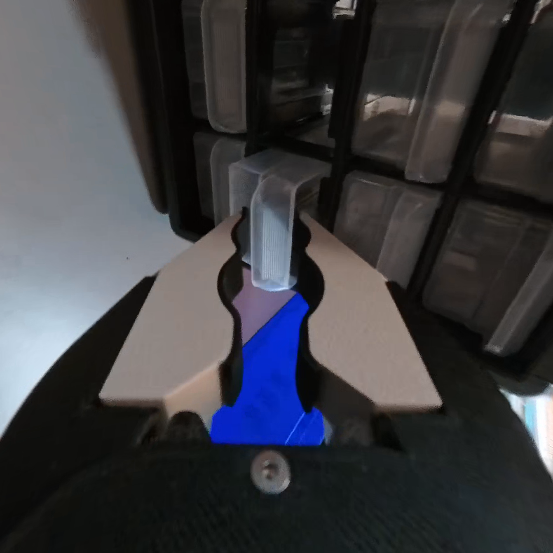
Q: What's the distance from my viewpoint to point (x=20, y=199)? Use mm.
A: about 141 millimetres
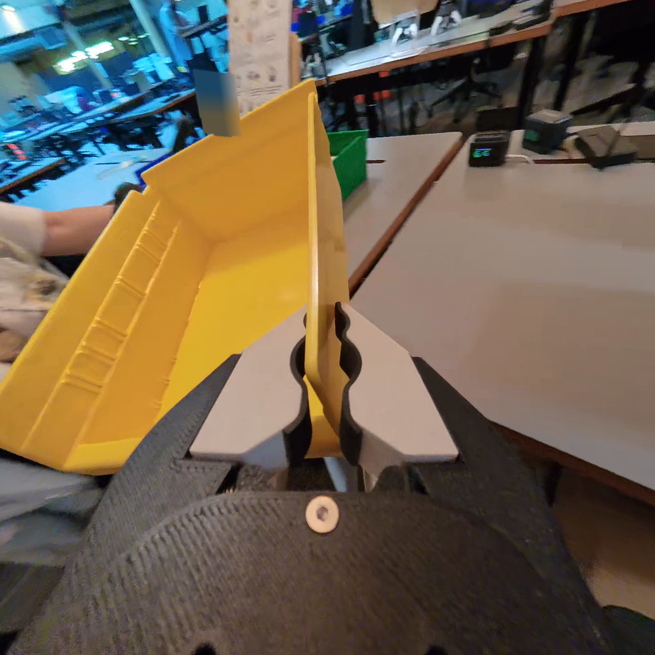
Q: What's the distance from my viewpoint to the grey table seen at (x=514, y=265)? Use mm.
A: about 421 millimetres
